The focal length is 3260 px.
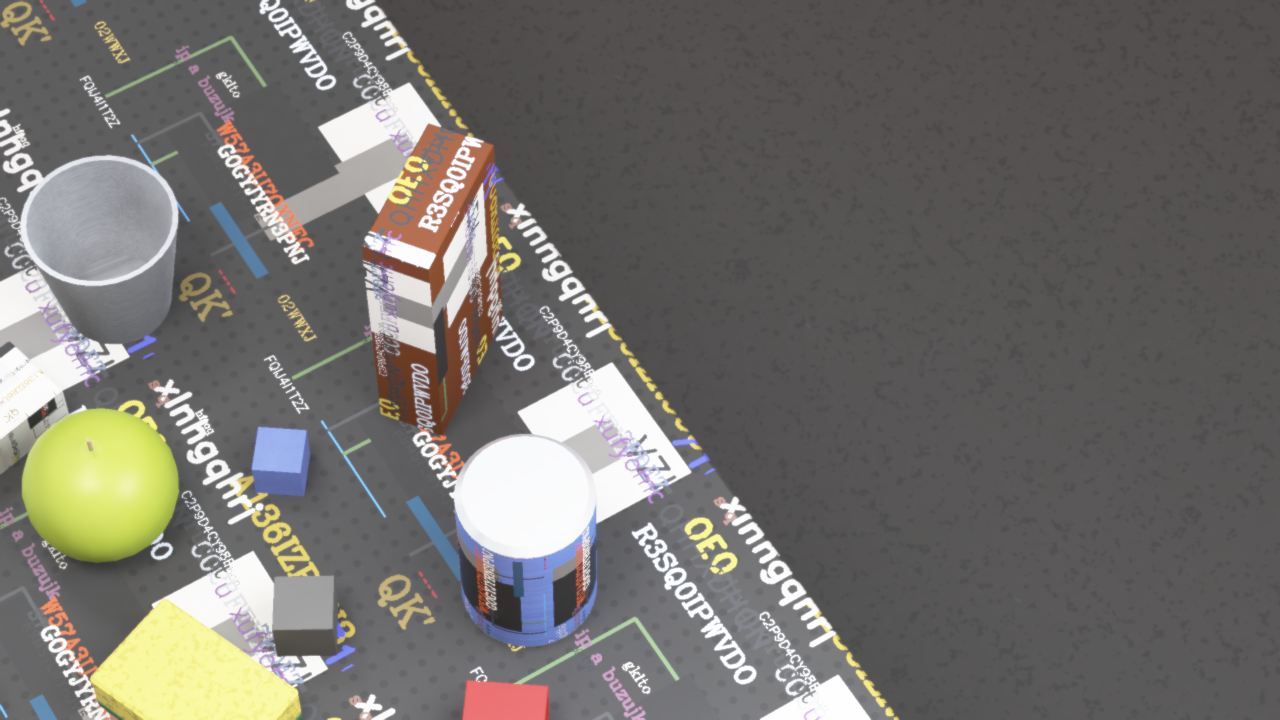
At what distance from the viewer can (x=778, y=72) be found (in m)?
2.998

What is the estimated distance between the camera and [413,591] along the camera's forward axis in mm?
1789

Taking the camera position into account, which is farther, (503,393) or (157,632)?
(503,393)

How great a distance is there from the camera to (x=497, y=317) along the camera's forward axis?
186.9cm

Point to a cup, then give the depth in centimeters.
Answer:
(103,243), 188.8 centimeters

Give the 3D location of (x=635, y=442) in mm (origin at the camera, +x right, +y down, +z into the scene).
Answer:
(-3, 47, 1840)

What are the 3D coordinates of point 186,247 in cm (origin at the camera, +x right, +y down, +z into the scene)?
(-26.5, -6.6, 190.6)

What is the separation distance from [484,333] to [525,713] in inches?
9.63

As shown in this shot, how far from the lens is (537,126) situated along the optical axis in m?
2.964

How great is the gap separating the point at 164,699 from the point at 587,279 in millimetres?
1203

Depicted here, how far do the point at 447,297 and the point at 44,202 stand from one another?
253mm

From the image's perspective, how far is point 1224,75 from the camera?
9.845 feet

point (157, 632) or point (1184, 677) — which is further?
point (1184, 677)

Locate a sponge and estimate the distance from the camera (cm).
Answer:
(188, 675), 172.6 cm

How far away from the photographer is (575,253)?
113.85 inches

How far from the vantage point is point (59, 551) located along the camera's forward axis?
177.0cm

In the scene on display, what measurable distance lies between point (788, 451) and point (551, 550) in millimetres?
1119

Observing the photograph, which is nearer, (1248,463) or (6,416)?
(6,416)

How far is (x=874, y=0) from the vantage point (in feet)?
9.983
